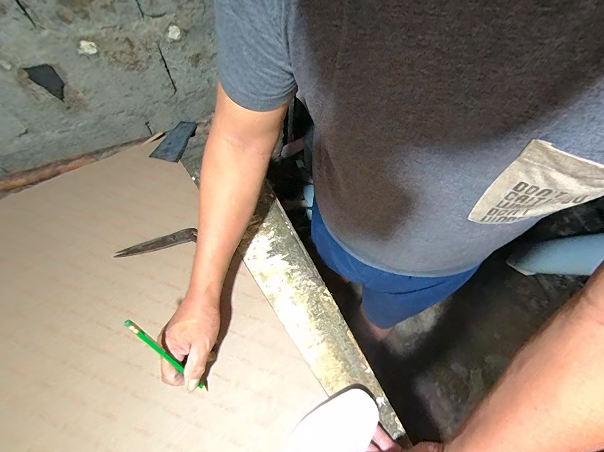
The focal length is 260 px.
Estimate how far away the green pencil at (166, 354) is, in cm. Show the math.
Opposite edges: (125, 321), (205, 389)
Actual size across the line of sight ≈ 13.5 cm
Size in pixels = sqrt((205 - 125)^2 + (389 - 321)^2) = 105 px
Distance = focal length * actual size / size in pixels = 260 * 13.5 / 105 = 33.4 cm
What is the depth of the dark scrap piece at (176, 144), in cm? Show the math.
Opposite edges: (194, 122), (162, 159)
Actual size across the line of sight ≈ 12.0 cm
Size in pixels = sqrt((194 - 162)^2 + (159 - 122)^2) = 49 px
Distance = focal length * actual size / size in pixels = 260 * 12.0 / 49 = 63.7 cm
